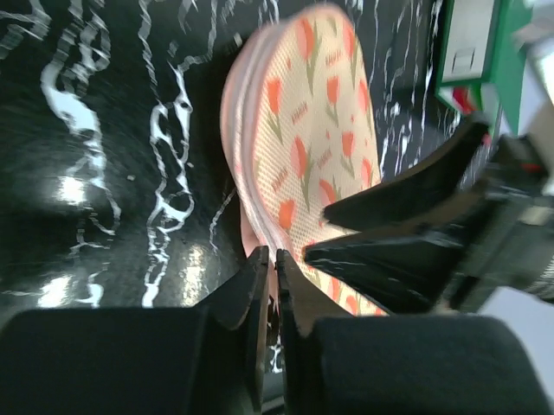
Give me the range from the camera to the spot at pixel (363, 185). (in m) 0.327 m.
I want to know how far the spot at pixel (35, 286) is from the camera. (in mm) 168 mm.
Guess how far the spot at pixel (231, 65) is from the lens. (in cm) 23.5 cm.
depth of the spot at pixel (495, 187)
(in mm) 135 mm.
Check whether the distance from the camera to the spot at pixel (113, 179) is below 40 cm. Yep.
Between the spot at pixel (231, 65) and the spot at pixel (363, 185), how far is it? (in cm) 16.6 cm.
